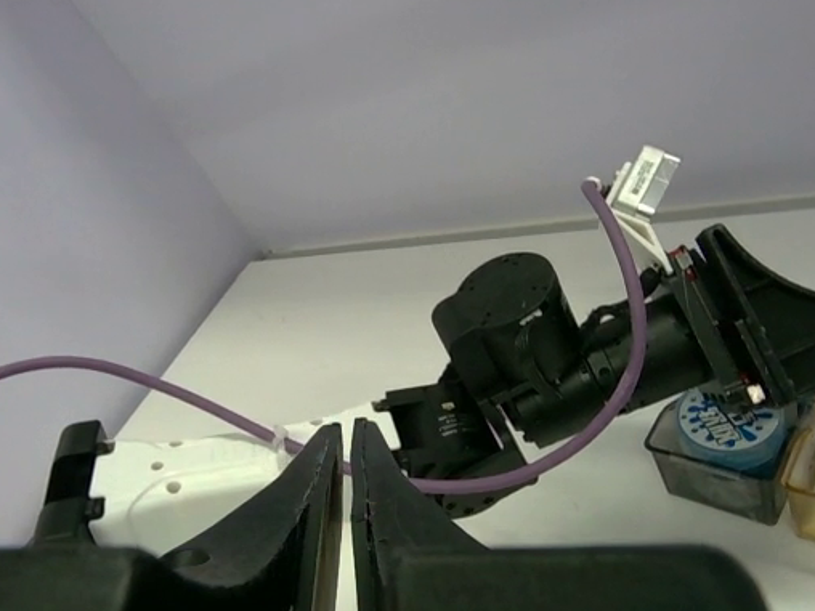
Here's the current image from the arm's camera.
Input: In the direction the fingers point, how far is the blue-white roll ahead of the jaws in mm? A rough figure will do.
Output: About 122 mm.
Input: The blue-white roll - right of the hand or not?
Output: Yes.
